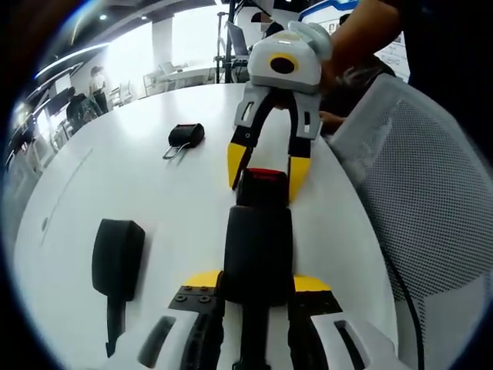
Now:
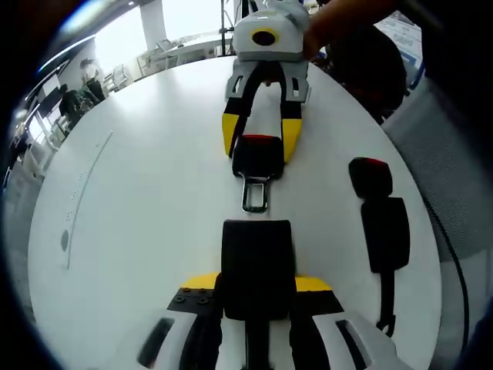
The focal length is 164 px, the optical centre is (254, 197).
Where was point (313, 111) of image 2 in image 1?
hidden
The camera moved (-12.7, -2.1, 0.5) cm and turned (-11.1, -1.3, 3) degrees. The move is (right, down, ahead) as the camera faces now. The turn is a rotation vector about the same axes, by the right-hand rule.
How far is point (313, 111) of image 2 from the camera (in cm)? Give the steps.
Match in image 1: hidden, so can't triangulate
Estimated depth ≈ 23.6 cm
